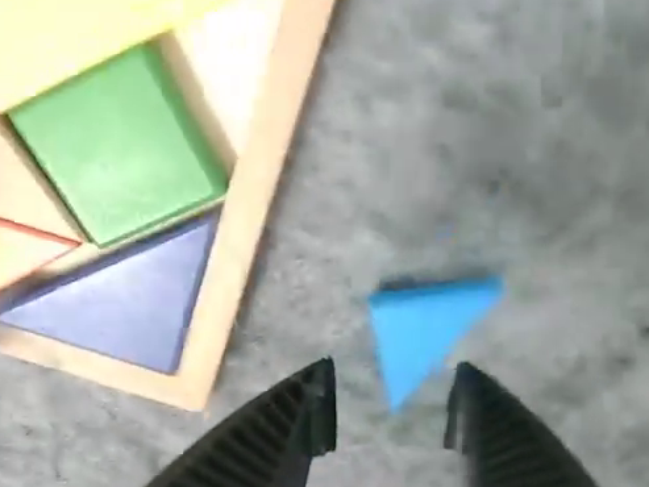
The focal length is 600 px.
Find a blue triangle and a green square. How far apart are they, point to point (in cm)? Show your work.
Blue triangle: at (420, 324), depth ≈ 15.4 cm
Green square: at (113, 134), depth ≈ 13.2 cm
Gap in the image plane ≈ 8.2 cm
Depth gap = 15.4 − 13.2 = 2.2 cm
Straight-line distance = √(gap in the image plane² + depth gap²) = √(8.2² + 2.2²) = 8.5 cm
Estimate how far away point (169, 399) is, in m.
0.162
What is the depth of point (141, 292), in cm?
14.8
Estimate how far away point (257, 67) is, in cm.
13.1
